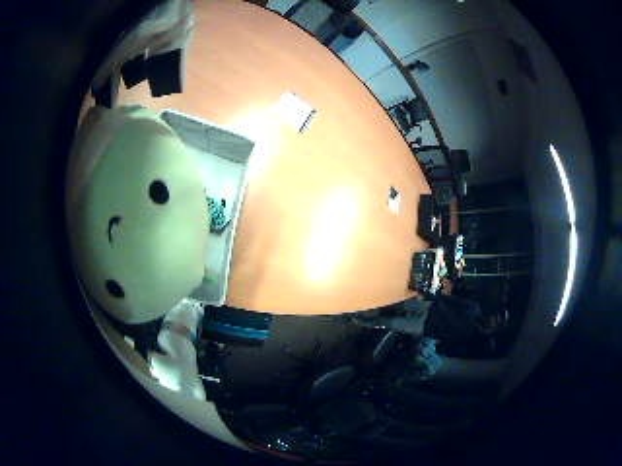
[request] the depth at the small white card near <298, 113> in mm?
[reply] 531 millimetres
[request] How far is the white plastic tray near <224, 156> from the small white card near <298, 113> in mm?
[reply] 341 millimetres
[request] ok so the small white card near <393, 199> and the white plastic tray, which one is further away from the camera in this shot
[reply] the small white card
